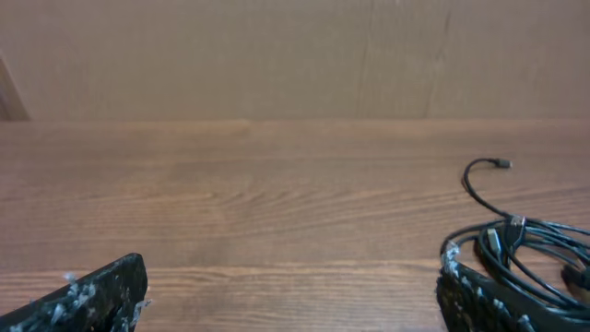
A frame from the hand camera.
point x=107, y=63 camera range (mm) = 558
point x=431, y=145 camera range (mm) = 529
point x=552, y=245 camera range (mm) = 323
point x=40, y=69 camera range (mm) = 559
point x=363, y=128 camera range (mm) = 584
